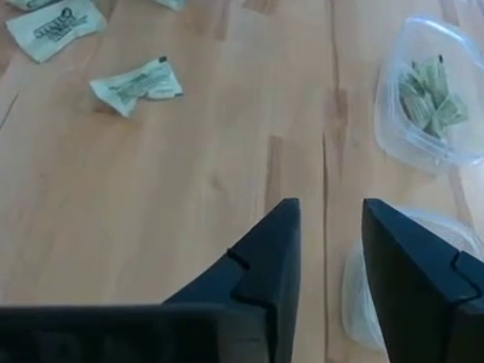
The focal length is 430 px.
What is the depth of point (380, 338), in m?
0.257
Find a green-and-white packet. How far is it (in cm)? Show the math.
Location: (46, 29)
Endpoints: (18, 45), (93, 4)
Span in the image = sqrt((93 - 18)^2 + (45 - 4)^2) = 85 px
Physical span ≈ 5.9 cm
Depth = focal length * physical span / span in the image = 430 * 5.9 / 85 = 29.8 cm
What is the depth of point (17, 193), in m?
0.234
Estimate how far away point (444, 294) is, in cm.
6.2
